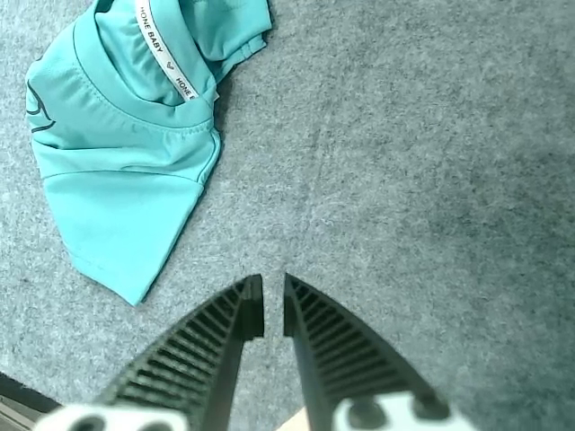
Prompt: Say the depth of the surface at [546, 387].
Response: 0.214 metres.

Prompt: How far from the camera would you say the teal shirt at [127, 153] is?
Response: 0.301 metres.

Prompt: Give an estimate of the distance between the teal shirt at [127, 153] and the surface at [547, 234].
Response: 0.280 metres.

